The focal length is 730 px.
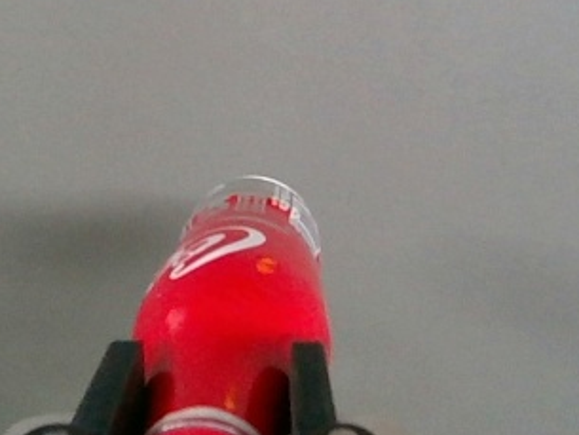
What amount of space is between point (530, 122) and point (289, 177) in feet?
0.54

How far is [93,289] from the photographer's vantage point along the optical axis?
51.4 centimetres

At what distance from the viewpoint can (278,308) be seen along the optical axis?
17.5cm

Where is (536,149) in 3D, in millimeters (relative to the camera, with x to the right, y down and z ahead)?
(163, -46, 491)

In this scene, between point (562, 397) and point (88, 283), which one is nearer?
point (88, 283)

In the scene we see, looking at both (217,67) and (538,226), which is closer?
(217,67)

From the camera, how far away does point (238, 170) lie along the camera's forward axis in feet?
1.61

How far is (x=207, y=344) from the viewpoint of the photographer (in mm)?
157

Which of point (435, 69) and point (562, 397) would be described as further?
point (562, 397)

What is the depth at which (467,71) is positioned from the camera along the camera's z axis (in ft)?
1.56

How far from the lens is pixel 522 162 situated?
0.49 metres

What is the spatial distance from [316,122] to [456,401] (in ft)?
0.75

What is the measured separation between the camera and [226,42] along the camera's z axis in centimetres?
46.5

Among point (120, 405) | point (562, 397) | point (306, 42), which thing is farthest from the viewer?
point (562, 397)

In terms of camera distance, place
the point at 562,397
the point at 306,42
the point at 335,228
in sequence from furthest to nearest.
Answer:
the point at 562,397
the point at 335,228
the point at 306,42

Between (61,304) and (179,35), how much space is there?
0.680 feet

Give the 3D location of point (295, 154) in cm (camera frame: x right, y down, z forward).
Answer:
(0.3, -4.3, 48.9)

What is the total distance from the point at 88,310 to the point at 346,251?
18.5 cm

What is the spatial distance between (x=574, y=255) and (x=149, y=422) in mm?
435

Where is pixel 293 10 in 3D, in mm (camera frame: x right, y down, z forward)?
(2, -133, 460)

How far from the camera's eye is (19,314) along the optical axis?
1.701 ft

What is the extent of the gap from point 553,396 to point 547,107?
209 millimetres

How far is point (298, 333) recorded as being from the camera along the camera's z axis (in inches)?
6.82
